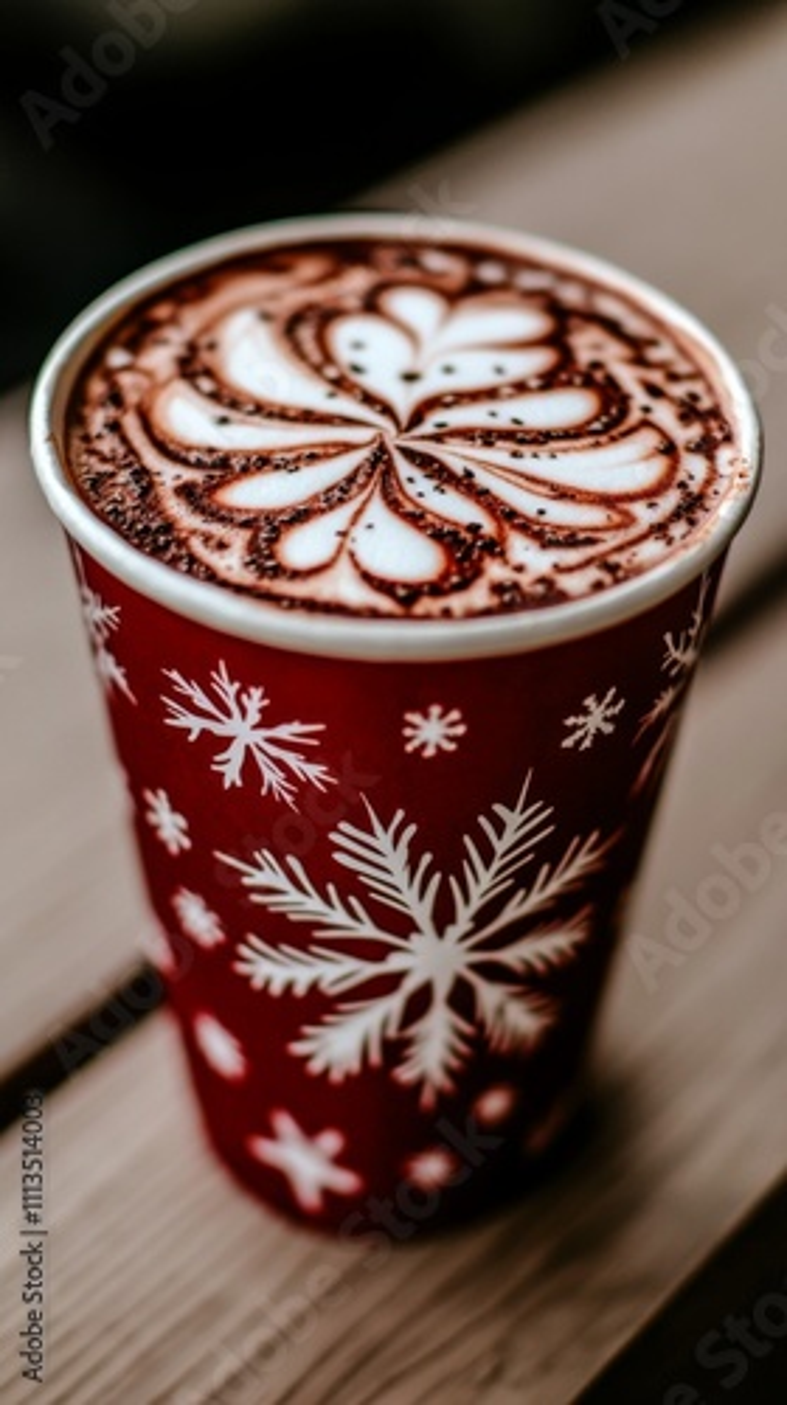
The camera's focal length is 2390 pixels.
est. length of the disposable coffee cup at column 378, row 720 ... 0.13 metres
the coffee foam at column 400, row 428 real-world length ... 0.09 metres
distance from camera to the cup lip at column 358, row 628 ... 0.27 metres
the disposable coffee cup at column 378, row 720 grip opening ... 0.07 metres
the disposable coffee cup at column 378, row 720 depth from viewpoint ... 0.28 metres
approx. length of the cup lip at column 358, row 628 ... 0.08 metres
